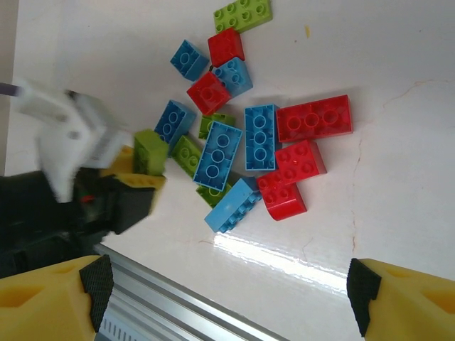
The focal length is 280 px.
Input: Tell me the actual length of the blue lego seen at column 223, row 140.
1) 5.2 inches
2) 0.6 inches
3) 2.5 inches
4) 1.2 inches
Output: 3)
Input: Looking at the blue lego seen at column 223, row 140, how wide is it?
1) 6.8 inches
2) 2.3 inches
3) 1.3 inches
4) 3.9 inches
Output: 3)
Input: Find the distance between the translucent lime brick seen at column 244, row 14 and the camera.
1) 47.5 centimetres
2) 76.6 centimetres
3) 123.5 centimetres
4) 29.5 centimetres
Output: 4)
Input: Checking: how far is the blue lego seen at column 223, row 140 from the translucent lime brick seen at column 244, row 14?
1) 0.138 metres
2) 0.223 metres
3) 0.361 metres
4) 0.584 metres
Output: 1)
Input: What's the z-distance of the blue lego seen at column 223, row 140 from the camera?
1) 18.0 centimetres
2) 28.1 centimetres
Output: 2)
